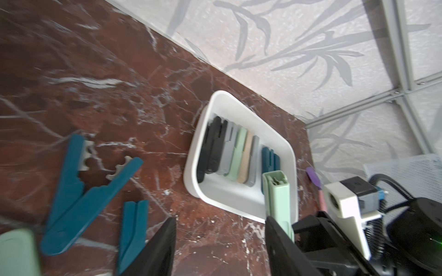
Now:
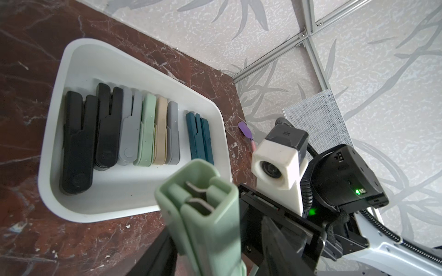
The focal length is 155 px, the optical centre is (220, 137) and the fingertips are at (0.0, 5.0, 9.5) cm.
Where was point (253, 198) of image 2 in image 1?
[328, 224]
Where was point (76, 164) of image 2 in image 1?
[200, 164]
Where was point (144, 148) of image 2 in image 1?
[234, 166]
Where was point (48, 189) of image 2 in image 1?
[194, 172]
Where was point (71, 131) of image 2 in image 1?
[204, 143]
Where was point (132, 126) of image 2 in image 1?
[229, 148]
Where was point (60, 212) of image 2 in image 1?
[196, 188]
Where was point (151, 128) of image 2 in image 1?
[240, 153]
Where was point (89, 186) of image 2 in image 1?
[202, 181]
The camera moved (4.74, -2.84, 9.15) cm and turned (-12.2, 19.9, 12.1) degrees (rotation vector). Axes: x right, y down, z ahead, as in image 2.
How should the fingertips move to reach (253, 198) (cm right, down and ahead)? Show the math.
In image 1: (328, 224)
Lens distortion: small
Without the rotation = (328, 224) rotated by (12.2, -19.9, -12.1) degrees = (266, 161)
Disparity in y = 161 - 198 = -37 px
Pixels from centre = 161 - 137 = 24 px
Depth = (focal length * move down - pixels from centre * move ahead) / disparity = (155 * (-2.84) - 24 * 9.15) / (-37) = (-440.2 - 219.6) / (-37) = -659.8 / (-37) = 17.8 cm
Right of the camera ≈ 3.9 cm
Down from the camera ≈ 6.6 cm
Offset = (right, down, depth) - fingertips = (3.9, 6.6, 17.8) - (0.0, 5.0, 9.5) = (3.9, 1.6, 8.3) cm
Between the fingers? no
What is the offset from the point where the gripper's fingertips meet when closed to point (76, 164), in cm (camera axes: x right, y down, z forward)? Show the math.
In image 1: (200, 164)
Lens distortion: small
Without the rotation = (200, 164) rotated by (12.2, -19.9, -12.1) degrees = (145, 142)
Disparity in x = 145 - 76 = 69 px
Pixels from centre = 145 - 220 = -75 px
Depth = (focal length * move right - pixels from centre * move ahead) / disparity = (155 * 4.74 - (-75) * 9.15) / 69 = (734.7 - (-686.25)) / 69 = 1420.95 / 69 = 20.6 cm
Right of the camera ≈ -19.1 cm
Down from the camera ≈ 3.4 cm
Offset = (right, down, depth) - fingertips = (-19.1, 3.4, 20.6) - (0.0, 5.0, 9.5) = (-19.1, -1.6, 11.1) cm
Between the fingers? no
